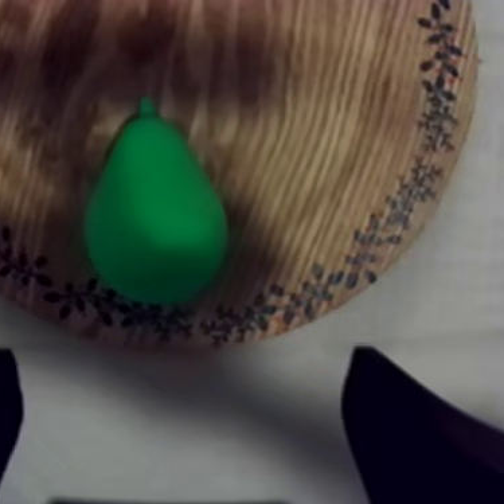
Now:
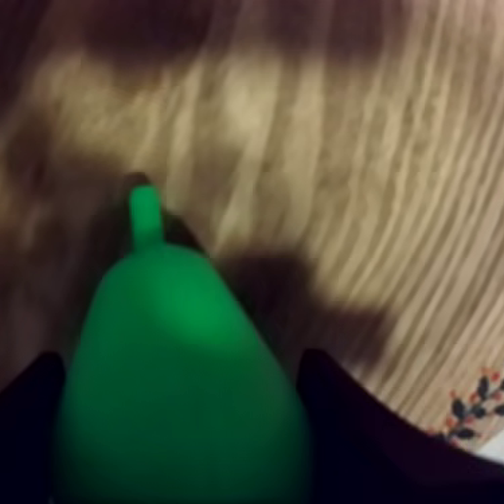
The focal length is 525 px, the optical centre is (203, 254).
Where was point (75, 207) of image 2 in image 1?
[115, 124]
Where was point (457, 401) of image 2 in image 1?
[357, 232]
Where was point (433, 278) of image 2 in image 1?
[320, 150]
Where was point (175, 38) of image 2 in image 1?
[159, 36]
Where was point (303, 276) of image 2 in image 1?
[239, 153]
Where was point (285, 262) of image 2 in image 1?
[228, 146]
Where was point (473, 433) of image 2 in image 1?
[377, 258]
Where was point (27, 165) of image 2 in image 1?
[89, 105]
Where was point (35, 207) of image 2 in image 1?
[94, 126]
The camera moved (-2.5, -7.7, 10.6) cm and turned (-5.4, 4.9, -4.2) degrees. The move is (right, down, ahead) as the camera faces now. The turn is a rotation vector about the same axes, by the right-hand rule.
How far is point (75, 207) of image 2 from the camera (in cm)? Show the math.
Same point in image 1: (115, 124)
Lens distortion: small
Without the rotation = (115, 124) rotated by (5.4, -4.9, 4.2) degrees = (77, 59)
Shift in y = 59 - 207 = -148 px
Pixels from centre = 59 - 254 = -195 px
Depth = (focal length * move down - pixels from centre * move ahead) / shift = (525 * (-7.7) - (-195) * 10.6) / (-148) = (-4042.5 - (-2067)) / (-148) = -1975.5 / (-148) = 13.3 cm
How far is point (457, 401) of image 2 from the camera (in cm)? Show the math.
Same point in image 1: (357, 232)
Lens distortion: too large to triangulate
Depth by eye ≈ 15.0 cm
